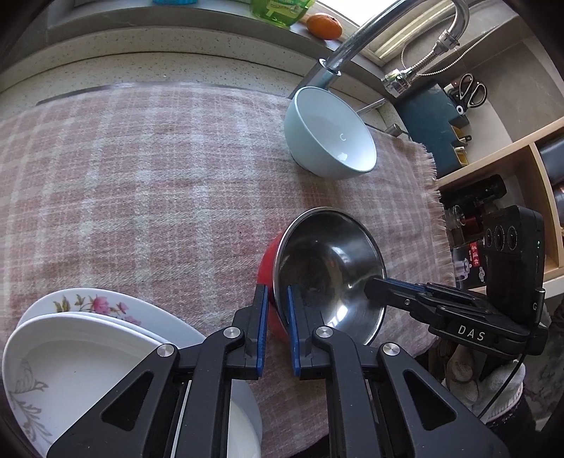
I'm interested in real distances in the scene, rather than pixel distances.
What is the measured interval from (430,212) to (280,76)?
42.7 cm

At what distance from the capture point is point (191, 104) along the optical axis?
0.608 feet

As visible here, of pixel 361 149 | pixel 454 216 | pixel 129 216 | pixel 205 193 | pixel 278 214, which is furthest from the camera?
pixel 454 216

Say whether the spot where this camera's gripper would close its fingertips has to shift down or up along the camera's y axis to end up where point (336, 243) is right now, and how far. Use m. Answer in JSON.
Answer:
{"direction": "up", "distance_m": 0.026}

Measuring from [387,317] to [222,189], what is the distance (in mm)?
252

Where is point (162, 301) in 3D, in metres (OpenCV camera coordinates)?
(-0.082, 0.047, 0.133)

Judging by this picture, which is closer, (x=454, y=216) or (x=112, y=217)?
(x=112, y=217)

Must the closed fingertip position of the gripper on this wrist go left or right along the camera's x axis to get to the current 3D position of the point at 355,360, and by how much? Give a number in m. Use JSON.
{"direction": "right", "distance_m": 0.026}

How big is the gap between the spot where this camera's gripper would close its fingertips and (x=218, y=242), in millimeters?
63

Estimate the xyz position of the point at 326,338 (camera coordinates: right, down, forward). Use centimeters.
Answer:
(1.8, 3.9, 7.4)

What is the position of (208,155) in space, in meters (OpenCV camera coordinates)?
(-0.062, -0.070, 0.178)

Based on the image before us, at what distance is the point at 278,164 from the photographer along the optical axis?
21.4cm

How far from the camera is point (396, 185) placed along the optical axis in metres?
0.34

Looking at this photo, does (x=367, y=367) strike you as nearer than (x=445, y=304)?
Yes

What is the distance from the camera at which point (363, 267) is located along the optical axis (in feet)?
0.58

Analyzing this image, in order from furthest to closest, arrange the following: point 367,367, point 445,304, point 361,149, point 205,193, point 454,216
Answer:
point 454,216, point 361,149, point 205,193, point 445,304, point 367,367

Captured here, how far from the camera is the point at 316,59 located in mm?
322

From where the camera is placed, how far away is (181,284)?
5.61 inches

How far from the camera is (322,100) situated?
0.21 metres

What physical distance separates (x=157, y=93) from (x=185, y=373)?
24.7 cm

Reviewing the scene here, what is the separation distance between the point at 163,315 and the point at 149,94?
0.21 meters

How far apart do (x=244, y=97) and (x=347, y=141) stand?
0.14 m

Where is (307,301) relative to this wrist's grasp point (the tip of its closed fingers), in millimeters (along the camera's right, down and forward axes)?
(24, 20, 38)

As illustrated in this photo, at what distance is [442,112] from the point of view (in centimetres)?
36.7

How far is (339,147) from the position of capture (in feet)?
0.74

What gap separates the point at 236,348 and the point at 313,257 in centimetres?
11.7

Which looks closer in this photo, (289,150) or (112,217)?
(112,217)
